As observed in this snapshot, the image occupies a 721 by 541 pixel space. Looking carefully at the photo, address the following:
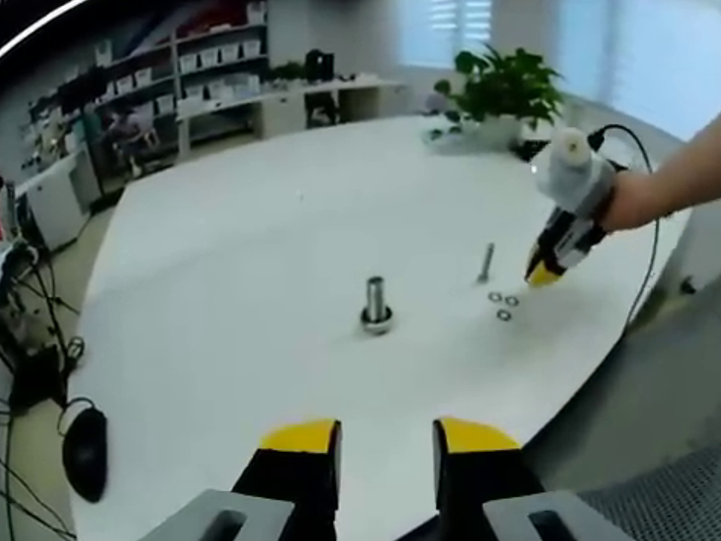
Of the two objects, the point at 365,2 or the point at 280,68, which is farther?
the point at 365,2

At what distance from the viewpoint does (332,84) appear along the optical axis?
10.063 feet

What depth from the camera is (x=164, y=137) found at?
4.13 metres

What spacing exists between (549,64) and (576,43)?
1.122 feet

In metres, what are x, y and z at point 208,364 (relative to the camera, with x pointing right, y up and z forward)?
(-0.177, -0.107, 0.331)

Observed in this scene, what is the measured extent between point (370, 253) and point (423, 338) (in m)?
0.18

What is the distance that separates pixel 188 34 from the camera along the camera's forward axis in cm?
344.1

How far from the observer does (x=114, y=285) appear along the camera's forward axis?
45.4 centimetres

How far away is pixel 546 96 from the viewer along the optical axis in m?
0.78

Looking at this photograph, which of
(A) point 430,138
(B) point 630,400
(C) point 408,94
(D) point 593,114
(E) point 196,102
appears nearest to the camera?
(B) point 630,400

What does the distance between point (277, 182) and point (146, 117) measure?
5.01 m

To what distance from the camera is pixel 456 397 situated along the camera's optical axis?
0.945 feet

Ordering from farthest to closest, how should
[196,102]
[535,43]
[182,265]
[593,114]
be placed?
[196,102] → [535,43] → [593,114] → [182,265]

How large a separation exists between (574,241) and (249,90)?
132.56 inches

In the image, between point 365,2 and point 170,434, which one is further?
point 365,2

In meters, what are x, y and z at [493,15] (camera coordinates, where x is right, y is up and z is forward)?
(1.193, 2.427, 2.128)

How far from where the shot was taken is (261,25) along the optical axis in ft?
12.57

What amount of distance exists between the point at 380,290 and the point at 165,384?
27.3 cm

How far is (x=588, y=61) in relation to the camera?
156.2 centimetres

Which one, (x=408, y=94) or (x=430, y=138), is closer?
(x=430, y=138)

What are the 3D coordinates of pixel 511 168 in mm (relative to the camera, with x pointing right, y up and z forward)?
(416, 287, 794)

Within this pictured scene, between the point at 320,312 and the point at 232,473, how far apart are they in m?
0.22

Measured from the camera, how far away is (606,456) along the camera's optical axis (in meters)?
0.21
